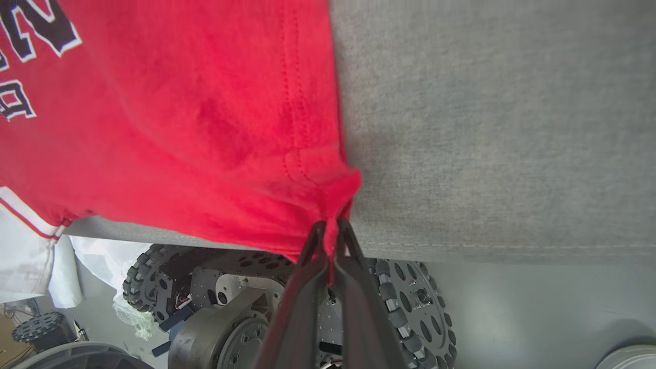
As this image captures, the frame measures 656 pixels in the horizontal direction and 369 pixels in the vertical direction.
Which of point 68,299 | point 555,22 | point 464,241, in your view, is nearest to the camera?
point 555,22

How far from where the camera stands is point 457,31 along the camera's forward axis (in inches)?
3.37

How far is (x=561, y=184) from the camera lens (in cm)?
8.8

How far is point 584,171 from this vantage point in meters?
0.084

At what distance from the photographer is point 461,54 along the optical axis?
8.7cm

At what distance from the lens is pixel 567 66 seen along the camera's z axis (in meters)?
0.077

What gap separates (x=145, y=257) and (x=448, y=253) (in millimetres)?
572

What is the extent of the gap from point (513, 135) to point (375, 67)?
0.056 m

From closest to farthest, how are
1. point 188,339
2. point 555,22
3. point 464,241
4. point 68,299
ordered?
1. point 555,22
2. point 464,241
3. point 188,339
4. point 68,299

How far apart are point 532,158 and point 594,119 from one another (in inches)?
0.81

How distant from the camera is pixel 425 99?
9.5 centimetres

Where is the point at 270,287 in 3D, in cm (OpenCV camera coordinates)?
(-9.3, 13.6, 41.3)

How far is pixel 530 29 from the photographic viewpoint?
0.078 meters

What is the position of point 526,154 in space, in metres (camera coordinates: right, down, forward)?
(0.071, -0.018, 0.089)

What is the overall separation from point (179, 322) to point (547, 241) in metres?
0.605

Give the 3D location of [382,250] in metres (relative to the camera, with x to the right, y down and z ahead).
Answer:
(0.028, 0.023, 0.129)

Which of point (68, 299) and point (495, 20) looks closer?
point (495, 20)

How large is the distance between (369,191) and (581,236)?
85 millimetres

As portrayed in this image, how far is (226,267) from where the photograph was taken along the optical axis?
456 millimetres

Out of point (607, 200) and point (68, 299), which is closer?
point (607, 200)

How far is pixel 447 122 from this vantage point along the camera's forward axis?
0.095 meters

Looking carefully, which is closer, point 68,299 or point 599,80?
point 599,80

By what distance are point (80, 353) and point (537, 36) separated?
47.2 centimetres
